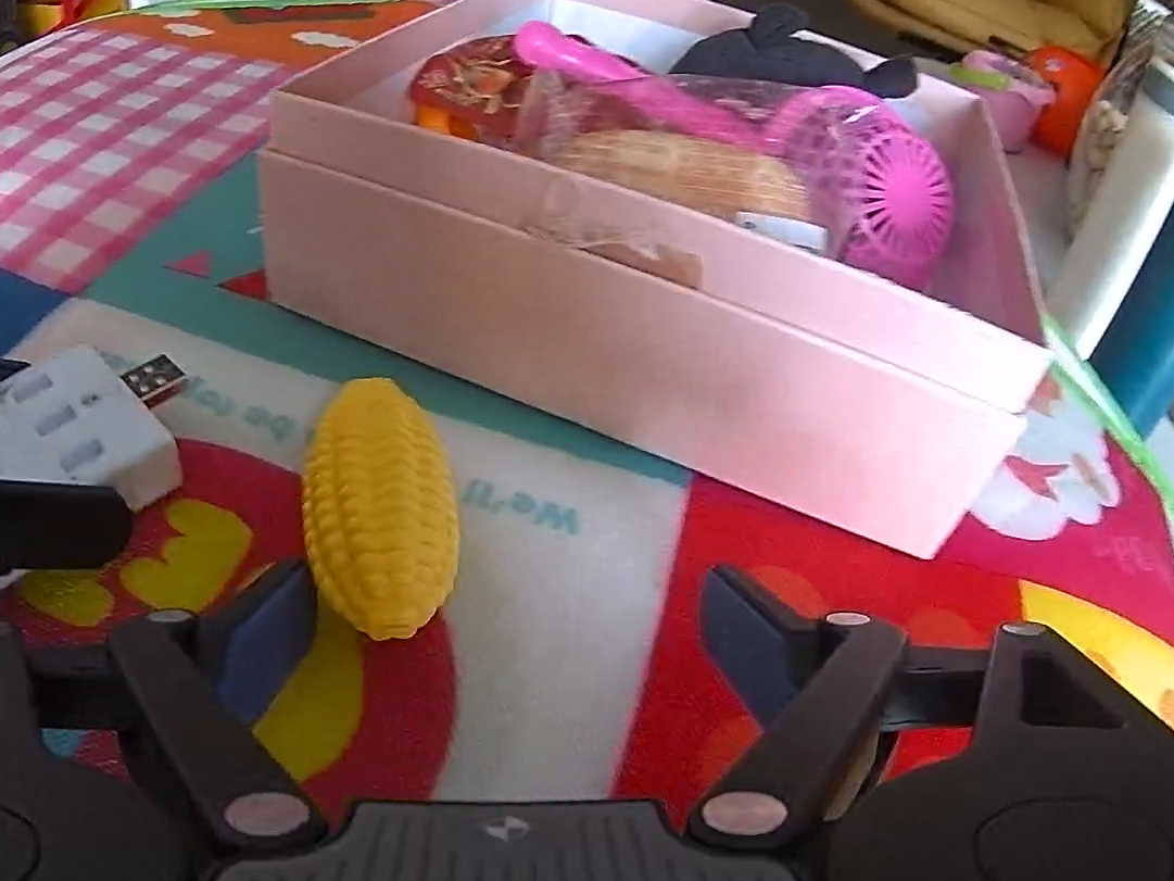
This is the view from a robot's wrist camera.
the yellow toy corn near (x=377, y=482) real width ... 27mm
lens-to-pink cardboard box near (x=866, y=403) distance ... 167mm
